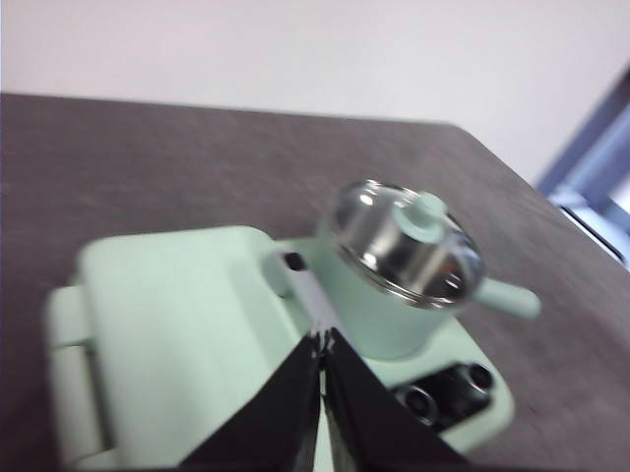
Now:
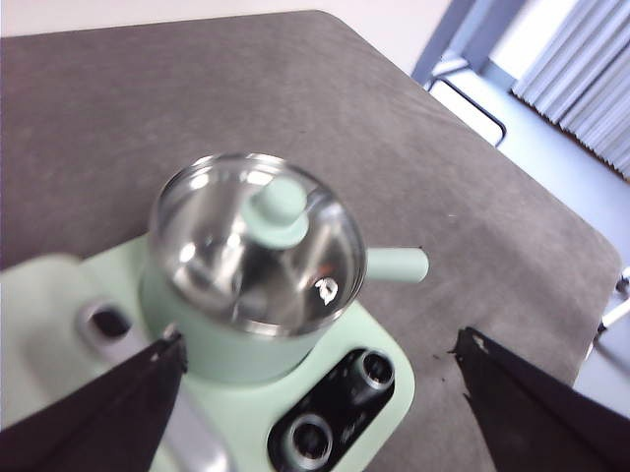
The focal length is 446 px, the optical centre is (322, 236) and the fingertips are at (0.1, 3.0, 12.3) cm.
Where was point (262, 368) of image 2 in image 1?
[388, 337]
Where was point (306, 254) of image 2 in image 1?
[437, 255]
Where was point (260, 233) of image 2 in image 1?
[405, 228]
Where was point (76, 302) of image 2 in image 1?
[265, 255]
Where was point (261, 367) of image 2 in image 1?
[388, 336]
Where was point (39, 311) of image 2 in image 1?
[241, 253]
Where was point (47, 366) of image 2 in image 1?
[244, 286]
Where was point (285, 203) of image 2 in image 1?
[428, 208]
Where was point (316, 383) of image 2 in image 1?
[426, 375]
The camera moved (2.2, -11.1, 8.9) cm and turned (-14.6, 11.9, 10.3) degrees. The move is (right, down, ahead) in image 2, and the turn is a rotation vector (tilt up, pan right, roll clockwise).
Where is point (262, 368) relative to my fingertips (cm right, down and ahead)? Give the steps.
Same point in image 1: (388, 337)
Lens distortion: small
Corrected for the turn = (388, 337) rotated by (14.6, -11.9, -10.3) degrees = (301, 217)
Parallax in y = 217 − 368 = -151 px
Pixels from centre = 217 − 236 = -19 px
Depth = (focal length × move down − pixels from centre × move ahead) ÷ parallax = (446 × (-11.1) − (-19) × 8.9) ÷ (-151) = (-4950.6 − (-169.1)) ÷ (-151) = -4781.5 ÷ (-151) = 31.7 cm
Right of the camera = (x − centre x) × depth ÷ focal length = (262 − 322) × 31.7 ÷ 446 = -4.3 cm
Down from the camera = (y − centre y) × depth ÷ focal length = (368 − 236) × 31.7 ÷ 446 = 9.4 cm
Offset = (right, down, depth) − fingertips = (-4.3, 9.4, 31.7) − (0.1, 3.0, 12.3) = (-4.4, 6.4, 19.4) cm
Between the fingers? no
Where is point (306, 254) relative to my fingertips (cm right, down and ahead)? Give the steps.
Same point in image 1: (437, 255)
Lens distortion: small
Corrected for the turn = (437, 255) rotated by (14.6, -11.9, -10.3) degrees = (335, 129)
Parallax in y = 129 − 254 = -125 px
Pixels from centre = 129 − 236 = -107 px
Depth = (focal length × move down − pixels from centre × move ahead) ÷ parallax = (446 × (-11.1) − (-107) × 8.9) ÷ (-125) = (-4950.6 − (-952.3)) ÷ (-125) = -3998.3 ÷ (-125) = 32.0 cm
Right of the camera = (x − centre x) × depth ÷ focal length = (306 − 322) × 32.0 ÷ 446 = -1.1 cm
Down from the camera = (y − centre y) × depth ÷ focal length = (254 − 236) × 32.0 ÷ 446 = 1.3 cm
Offset = (right, down, depth) − fingertips = (-1.1, 1.3, 32.0) − (0.1, 3.0, 12.3) = (-1.2, -1.7, 19.7) cm
Between the fingers? no
